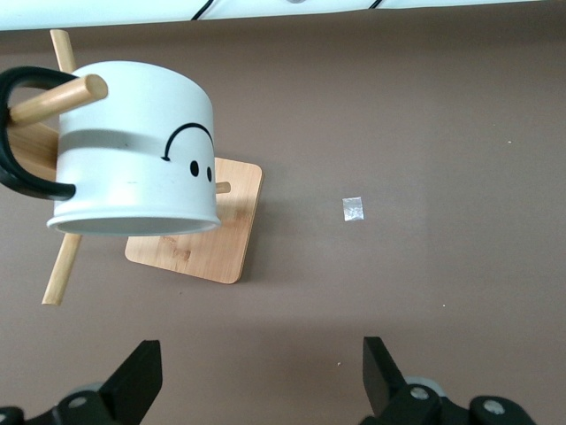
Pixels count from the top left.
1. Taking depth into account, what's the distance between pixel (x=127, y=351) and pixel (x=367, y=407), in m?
0.316m
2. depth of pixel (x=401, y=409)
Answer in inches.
3.8in
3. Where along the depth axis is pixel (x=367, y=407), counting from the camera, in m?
0.410m
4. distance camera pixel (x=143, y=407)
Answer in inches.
5.2in
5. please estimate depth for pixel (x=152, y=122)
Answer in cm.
18.1cm
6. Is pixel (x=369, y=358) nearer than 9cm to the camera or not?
no
